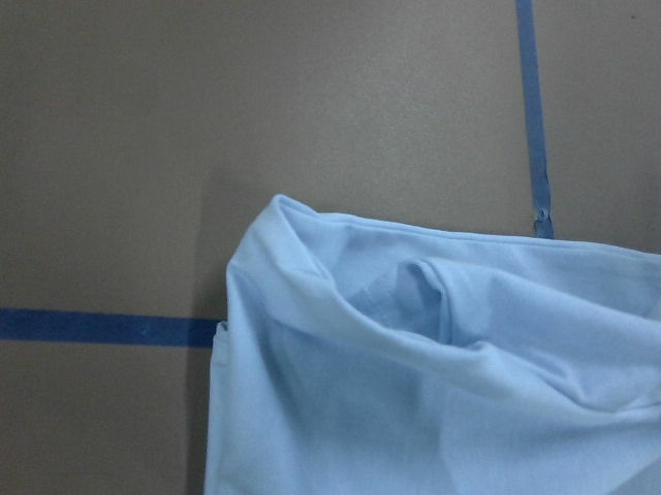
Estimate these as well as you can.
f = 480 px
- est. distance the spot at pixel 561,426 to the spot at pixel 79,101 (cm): 22.3
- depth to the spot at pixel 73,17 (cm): 18.4
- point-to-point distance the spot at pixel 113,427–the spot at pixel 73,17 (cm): 15.3
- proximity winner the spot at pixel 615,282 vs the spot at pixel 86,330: spot at pixel 86,330
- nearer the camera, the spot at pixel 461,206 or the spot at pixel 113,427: spot at pixel 113,427
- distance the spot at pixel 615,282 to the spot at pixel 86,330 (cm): 22.1
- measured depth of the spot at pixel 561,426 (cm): 19.0
